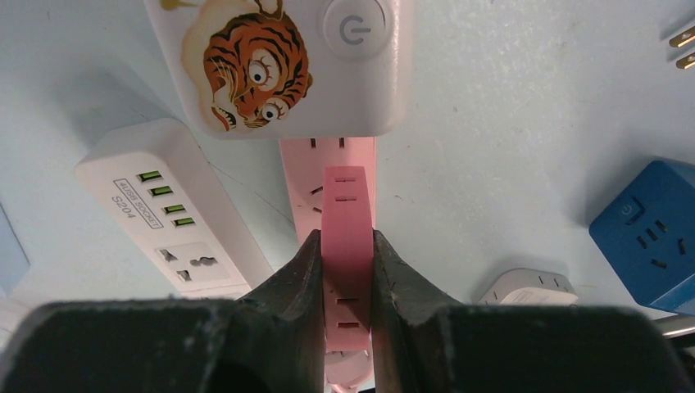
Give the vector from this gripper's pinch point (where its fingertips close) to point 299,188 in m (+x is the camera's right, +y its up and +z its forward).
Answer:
(-0.025, 0.022, 0.026)

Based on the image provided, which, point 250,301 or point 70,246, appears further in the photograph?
point 70,246

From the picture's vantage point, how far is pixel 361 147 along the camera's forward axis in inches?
6.31

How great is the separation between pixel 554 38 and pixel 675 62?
2.33 inches

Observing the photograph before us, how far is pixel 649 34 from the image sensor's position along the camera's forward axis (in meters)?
0.152

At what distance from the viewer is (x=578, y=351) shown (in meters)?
0.031

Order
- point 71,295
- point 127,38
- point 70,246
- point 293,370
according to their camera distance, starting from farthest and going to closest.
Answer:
point 71,295 > point 70,246 > point 127,38 > point 293,370

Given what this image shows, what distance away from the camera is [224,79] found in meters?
0.079

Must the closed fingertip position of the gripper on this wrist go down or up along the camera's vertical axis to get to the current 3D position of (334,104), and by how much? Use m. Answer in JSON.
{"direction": "up", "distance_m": 0.039}

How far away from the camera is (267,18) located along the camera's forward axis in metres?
0.070

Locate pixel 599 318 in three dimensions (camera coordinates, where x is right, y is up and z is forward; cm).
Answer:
(2.4, -1.1, 3.3)

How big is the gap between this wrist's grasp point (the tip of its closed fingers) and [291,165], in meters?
0.046

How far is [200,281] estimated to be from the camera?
0.221m

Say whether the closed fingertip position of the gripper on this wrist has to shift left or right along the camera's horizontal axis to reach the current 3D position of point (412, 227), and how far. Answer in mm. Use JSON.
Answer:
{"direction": "right", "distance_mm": 41}

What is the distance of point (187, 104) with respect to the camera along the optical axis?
0.276 ft

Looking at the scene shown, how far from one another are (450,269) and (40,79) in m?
0.264

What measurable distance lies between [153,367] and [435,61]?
0.161 m

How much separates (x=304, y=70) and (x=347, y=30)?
1.3cm

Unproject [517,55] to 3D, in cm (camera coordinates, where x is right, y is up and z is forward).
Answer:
(7.6, 6.5, 15.8)

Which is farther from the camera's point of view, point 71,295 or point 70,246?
point 71,295

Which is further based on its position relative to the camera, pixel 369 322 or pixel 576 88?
pixel 576 88

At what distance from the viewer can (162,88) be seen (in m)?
0.170

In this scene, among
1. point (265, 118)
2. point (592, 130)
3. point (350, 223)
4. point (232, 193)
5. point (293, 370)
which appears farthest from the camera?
point (232, 193)

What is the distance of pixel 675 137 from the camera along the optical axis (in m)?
0.184

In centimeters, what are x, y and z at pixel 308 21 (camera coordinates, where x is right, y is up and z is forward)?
(-0.8, 3.5, 7.0)

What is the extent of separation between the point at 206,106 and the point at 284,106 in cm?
1.9

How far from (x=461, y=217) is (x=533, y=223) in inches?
1.86
